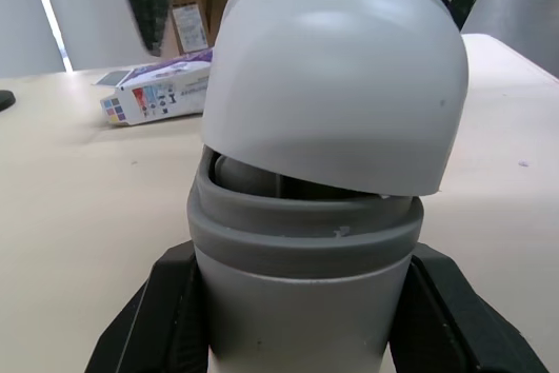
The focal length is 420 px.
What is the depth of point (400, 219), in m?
0.066
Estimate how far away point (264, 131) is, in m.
0.060
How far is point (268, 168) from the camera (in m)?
0.061
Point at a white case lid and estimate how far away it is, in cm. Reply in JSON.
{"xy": [337, 89], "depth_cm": 5.8}
